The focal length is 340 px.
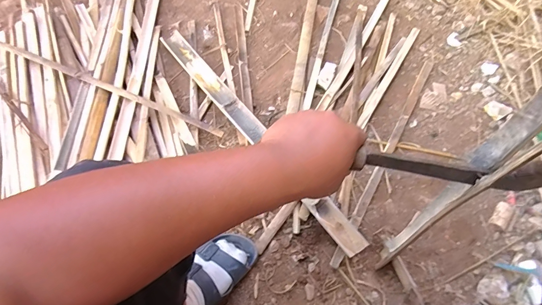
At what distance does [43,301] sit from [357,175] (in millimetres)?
751

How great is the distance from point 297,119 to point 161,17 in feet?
3.040

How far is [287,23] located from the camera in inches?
44.72

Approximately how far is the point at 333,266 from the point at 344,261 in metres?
0.037

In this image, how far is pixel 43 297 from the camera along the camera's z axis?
0.699 feet

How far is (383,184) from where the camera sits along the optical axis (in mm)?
863

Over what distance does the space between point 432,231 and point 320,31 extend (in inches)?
27.39

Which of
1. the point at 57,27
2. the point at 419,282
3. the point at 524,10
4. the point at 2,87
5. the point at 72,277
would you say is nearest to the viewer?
the point at 72,277

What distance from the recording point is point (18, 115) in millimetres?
812

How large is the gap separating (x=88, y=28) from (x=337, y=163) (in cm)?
99.7

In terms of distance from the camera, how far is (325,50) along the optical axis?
107.5 centimetres

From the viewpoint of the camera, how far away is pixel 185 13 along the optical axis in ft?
3.702

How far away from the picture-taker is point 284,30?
1.120 m

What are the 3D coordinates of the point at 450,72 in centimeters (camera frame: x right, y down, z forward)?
(57.7, -25.6, 109.1)

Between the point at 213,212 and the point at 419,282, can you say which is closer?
the point at 213,212

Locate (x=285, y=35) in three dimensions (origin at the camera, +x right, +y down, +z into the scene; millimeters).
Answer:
(49, -381, 1108)

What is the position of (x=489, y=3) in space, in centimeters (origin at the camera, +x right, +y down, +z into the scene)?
(76.6, -52.3, 119.2)

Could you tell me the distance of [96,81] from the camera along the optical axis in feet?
2.928

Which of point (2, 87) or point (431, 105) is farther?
point (431, 105)

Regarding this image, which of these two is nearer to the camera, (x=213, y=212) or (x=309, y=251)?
(x=213, y=212)

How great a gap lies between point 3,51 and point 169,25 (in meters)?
0.445

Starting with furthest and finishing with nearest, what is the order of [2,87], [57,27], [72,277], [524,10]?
[524,10] > [57,27] > [2,87] > [72,277]

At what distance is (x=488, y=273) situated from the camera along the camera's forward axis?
759 millimetres
